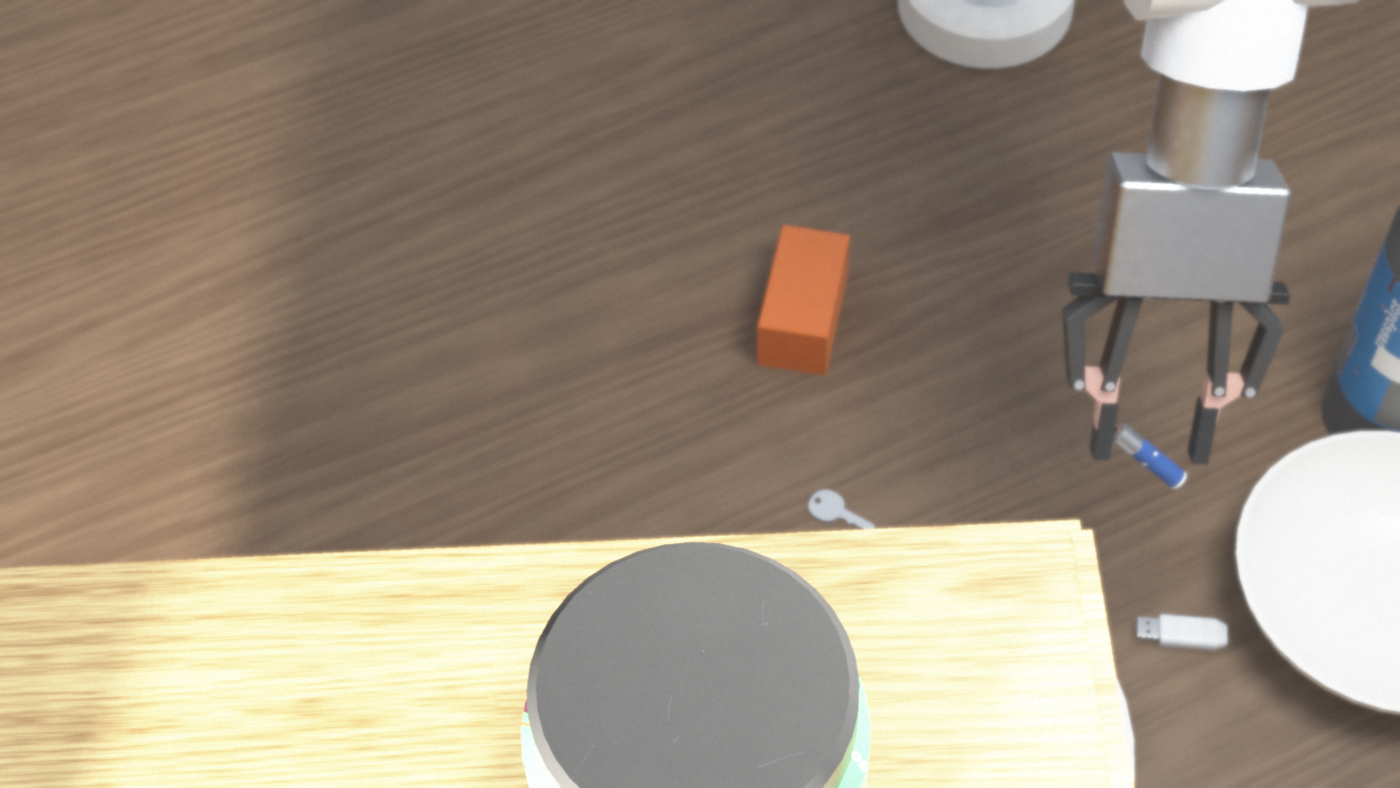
<question>How far from the camera would you say the block @ (803,300) is? Round it. Answer in a sentence.</question>
<answer>The block @ (803,300) sits 121 cm from the camera.</answer>
<question>How far from the camera would you say pixel (20,119) is? Round it. Answer in a sentence.</question>
<answer>Pixel (20,119) sits 136 cm from the camera.</answer>
<question>How far from the camera would you say the key @ (834,510) is? Round it. Answer in a sentence.</question>
<answer>The key @ (834,510) sits 117 cm from the camera.</answer>
<question>How far from the camera would you say the USB stick @ (1183,632) is? Round it. Answer in a sentence.</question>
<answer>The USB stick @ (1183,632) sits 111 cm from the camera.</answer>
<question>How far from the camera would you say the battery @ (1148,455) is? Round it. Answer in a sentence.</question>
<answer>The battery @ (1148,455) sits 102 cm from the camera.</answer>
<question>How far from the camera would you say pixel (215,341) is? Round it. Answer in a sentence.</question>
<answer>Pixel (215,341) sits 125 cm from the camera.</answer>
<question>ok so pixel (822,587) and pixel (1391,500), which one is further away from the camera in this shot
Answer in a sentence.</question>
<answer>Between pixel (822,587) and pixel (1391,500), the object deeper in the scene is pixel (1391,500).</answer>
